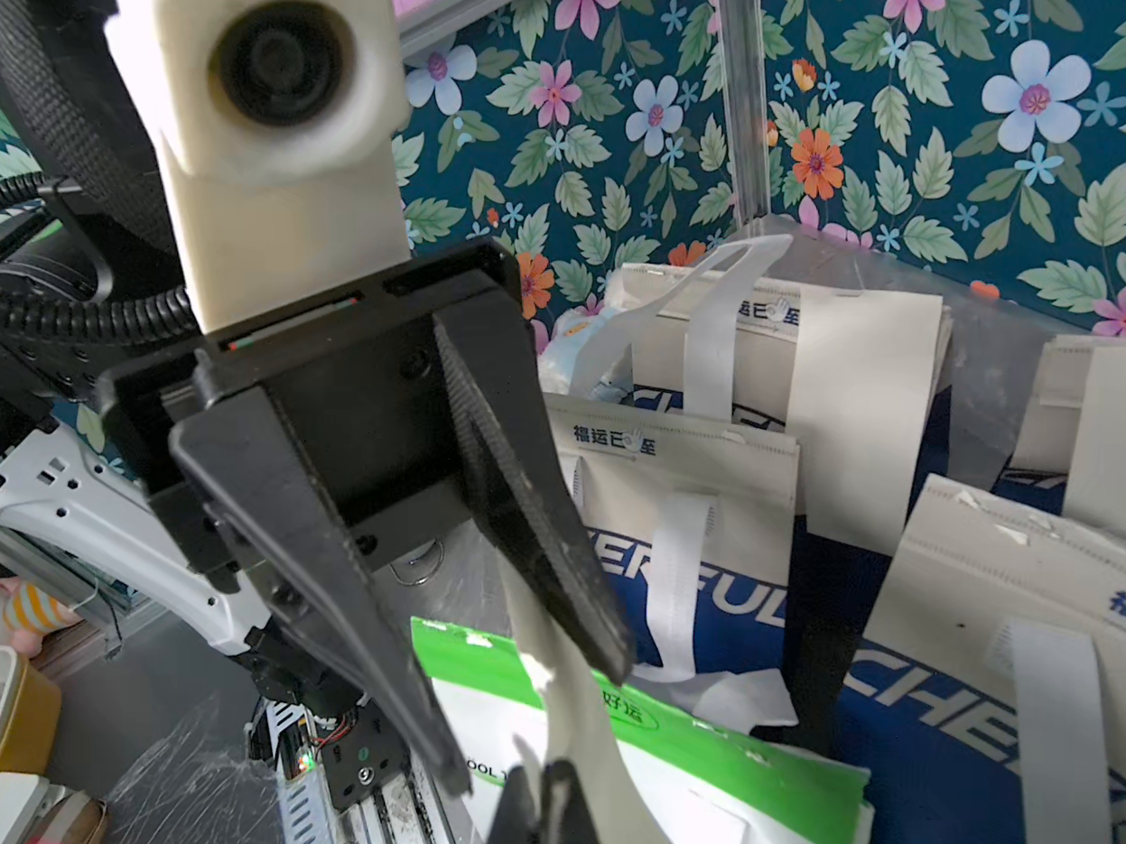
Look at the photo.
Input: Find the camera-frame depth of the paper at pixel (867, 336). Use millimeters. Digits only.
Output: 316
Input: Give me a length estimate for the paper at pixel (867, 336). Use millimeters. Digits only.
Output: 132
